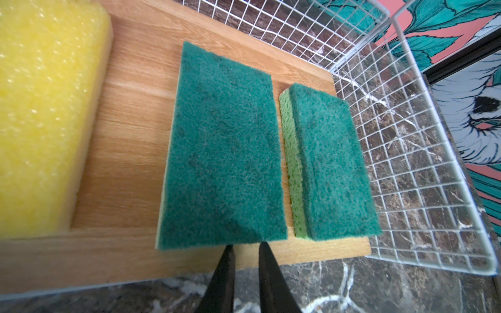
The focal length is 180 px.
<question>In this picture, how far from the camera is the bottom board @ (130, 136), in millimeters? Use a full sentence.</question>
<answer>Relative to the camera, the bottom board @ (130, 136) sits at a depth of 103 mm.</answer>
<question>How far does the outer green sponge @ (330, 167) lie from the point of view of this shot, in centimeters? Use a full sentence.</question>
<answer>Relative to the camera, the outer green sponge @ (330, 167) sits at a depth of 13.6 cm.</answer>
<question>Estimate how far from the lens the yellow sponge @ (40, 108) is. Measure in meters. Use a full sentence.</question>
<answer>The yellow sponge @ (40, 108) has a depth from the camera of 0.074 m.</answer>
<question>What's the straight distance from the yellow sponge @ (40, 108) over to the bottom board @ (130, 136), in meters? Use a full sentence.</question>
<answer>The Euclidean distance from the yellow sponge @ (40, 108) to the bottom board @ (130, 136) measures 0.036 m.</answer>
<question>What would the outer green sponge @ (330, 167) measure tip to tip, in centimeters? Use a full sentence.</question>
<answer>The longest visible dimension of the outer green sponge @ (330, 167) is 11.4 cm.</answer>
